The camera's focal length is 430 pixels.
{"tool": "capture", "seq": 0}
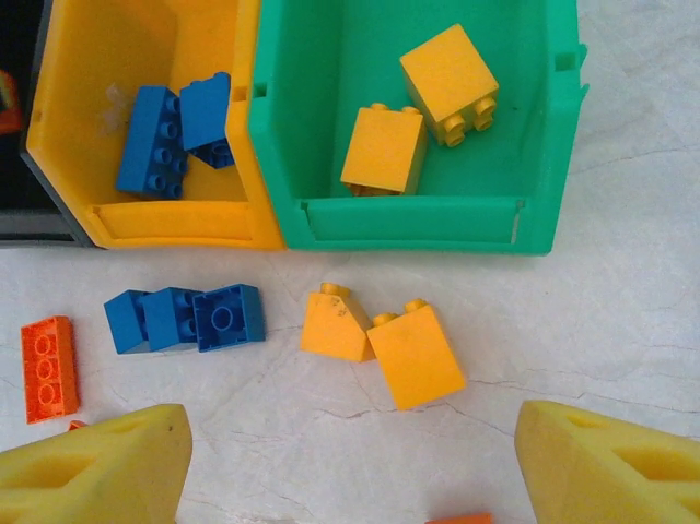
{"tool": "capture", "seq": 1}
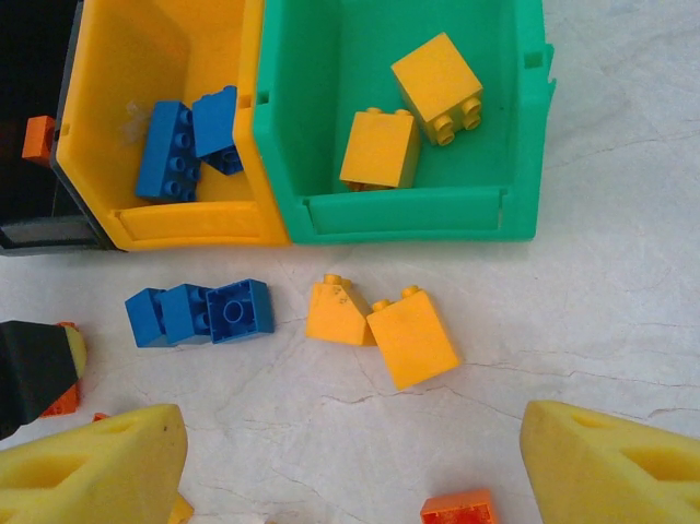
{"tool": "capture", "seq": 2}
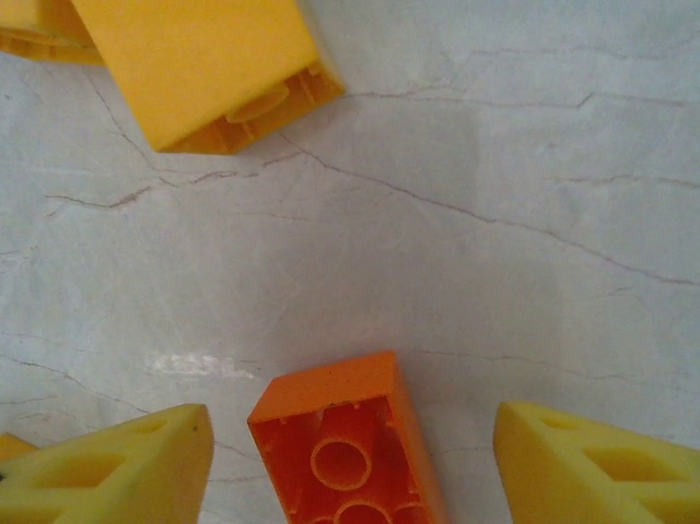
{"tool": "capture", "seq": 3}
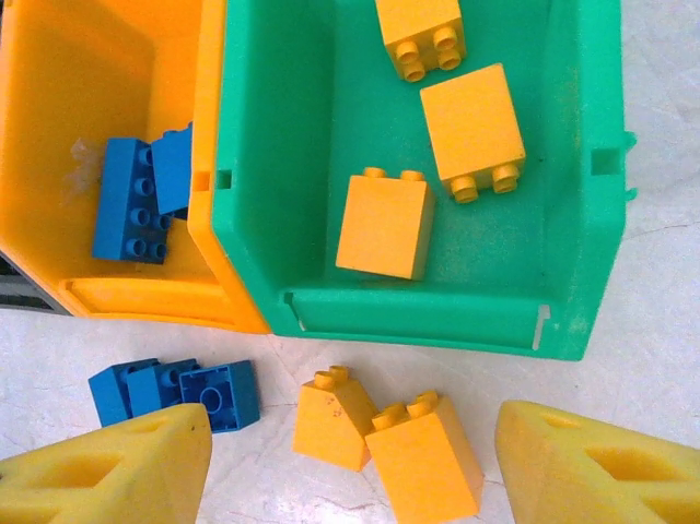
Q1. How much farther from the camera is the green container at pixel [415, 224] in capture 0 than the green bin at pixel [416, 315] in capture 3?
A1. 3 cm

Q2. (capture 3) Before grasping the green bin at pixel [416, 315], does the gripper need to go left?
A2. No

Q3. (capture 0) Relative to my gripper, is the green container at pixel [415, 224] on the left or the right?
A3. Right

